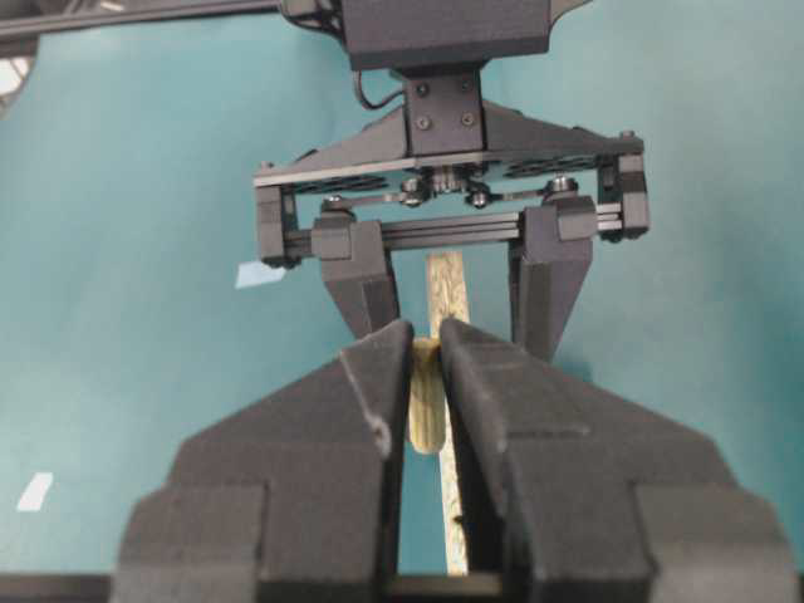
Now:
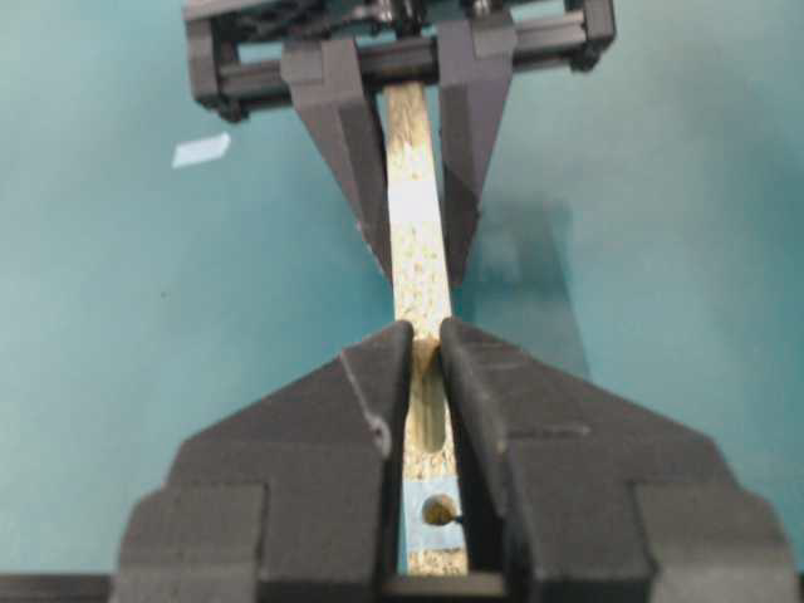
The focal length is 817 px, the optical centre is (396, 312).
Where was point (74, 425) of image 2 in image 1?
hidden
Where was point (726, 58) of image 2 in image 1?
[753, 220]
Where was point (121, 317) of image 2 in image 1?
hidden
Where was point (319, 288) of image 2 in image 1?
hidden
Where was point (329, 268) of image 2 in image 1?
hidden
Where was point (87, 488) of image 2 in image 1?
out of view
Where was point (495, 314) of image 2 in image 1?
hidden
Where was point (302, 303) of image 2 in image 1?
hidden
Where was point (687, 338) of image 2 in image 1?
hidden
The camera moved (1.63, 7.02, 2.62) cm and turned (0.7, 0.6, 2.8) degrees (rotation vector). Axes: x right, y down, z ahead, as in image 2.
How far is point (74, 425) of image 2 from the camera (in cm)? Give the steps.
Same point in image 1: hidden, so can't triangulate
Depth by eye ≈ 27.7 cm
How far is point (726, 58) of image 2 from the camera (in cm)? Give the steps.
Same point in image 1: (753, 220)
Lens distortion: small
Without the rotation = (753, 220) rotated by (-0.7, -0.6, -2.8) degrees = (738, 213)
Shift in y = 213 - 58 = 155 px
Pixels from centre = 213 - 312 = -99 px
Depth = (focal length · move down - pixels from centre · move ahead) / shift = (817 · 7.02 - (-99) · 2.62) / 155 = (5735.34 - (-259.38)) / 155 = 5994.72 / 155 = 38.7 cm
